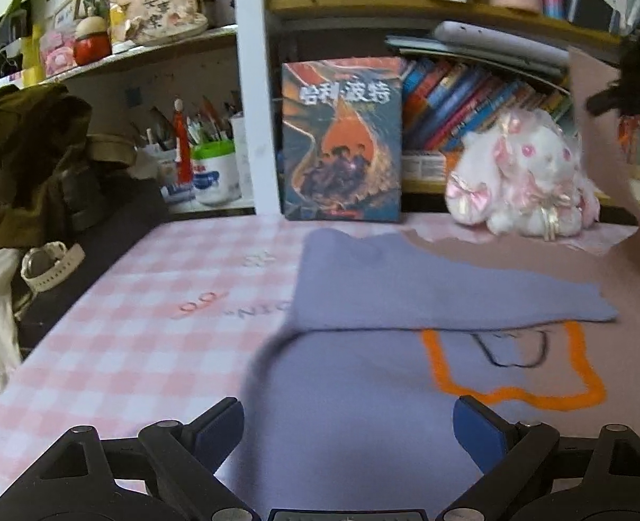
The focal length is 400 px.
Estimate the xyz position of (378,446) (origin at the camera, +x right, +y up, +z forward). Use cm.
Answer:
(3.3, -10.6, 20.8)

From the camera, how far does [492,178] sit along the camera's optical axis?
1.502 ft

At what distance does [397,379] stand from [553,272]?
238mm

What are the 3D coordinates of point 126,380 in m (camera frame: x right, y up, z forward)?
(-0.157, -0.092, 0.282)

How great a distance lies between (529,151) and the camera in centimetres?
44.4

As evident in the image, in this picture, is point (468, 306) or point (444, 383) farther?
point (468, 306)

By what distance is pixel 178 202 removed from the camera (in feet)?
2.256

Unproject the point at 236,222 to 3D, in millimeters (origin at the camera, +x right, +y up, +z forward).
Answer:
(-123, 58, 577)

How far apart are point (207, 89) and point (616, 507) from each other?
0.891 m

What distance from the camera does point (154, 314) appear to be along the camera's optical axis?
1.206 ft

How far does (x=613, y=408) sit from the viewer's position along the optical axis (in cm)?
20.4

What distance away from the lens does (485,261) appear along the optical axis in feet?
1.331

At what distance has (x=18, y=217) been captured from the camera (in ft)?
1.345

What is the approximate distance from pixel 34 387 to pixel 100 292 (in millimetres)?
162

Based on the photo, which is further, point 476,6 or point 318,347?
point 476,6

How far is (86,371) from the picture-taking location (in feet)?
0.961

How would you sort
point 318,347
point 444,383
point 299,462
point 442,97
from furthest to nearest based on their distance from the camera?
point 442,97
point 318,347
point 444,383
point 299,462

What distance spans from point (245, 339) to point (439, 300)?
169mm

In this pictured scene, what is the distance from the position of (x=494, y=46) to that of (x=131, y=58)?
1.988 ft

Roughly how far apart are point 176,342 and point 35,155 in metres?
0.372

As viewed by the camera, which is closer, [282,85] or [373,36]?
[282,85]

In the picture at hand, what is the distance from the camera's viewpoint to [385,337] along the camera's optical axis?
299mm

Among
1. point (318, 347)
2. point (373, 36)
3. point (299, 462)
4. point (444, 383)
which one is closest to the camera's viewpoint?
point (299, 462)
